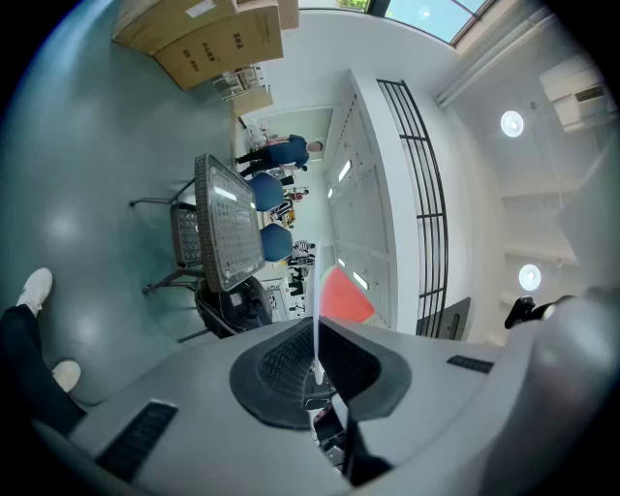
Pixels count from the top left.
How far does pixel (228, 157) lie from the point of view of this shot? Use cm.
212.2 centimeters
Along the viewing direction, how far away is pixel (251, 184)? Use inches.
58.6 inches
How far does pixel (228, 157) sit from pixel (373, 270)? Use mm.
4086 millimeters
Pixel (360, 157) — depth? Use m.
3.207 meters
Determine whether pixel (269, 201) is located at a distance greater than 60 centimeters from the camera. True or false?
True
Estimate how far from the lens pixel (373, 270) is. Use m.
3.655 meters
